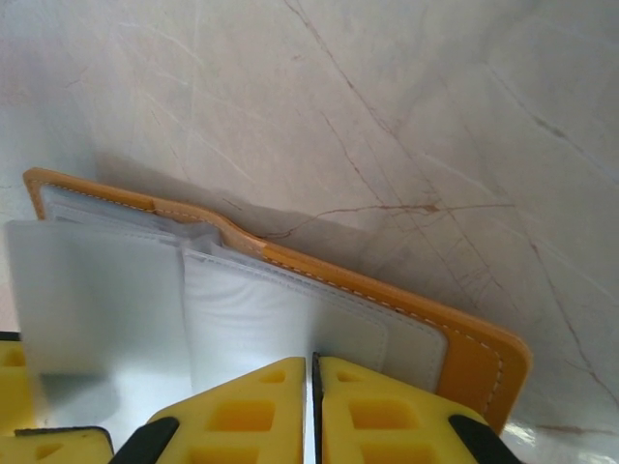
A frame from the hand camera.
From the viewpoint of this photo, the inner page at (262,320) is 9.8 centimeters away.
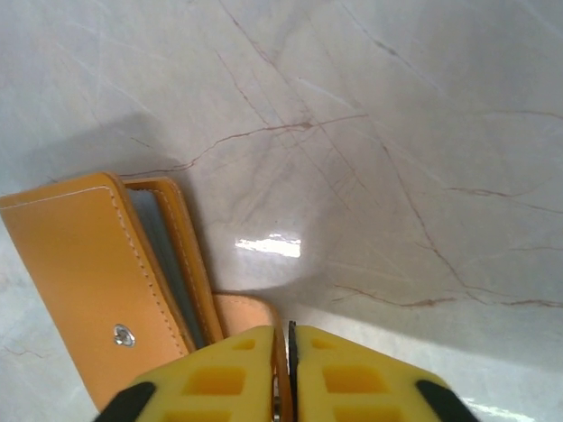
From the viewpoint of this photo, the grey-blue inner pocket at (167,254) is 10.1 centimeters away.
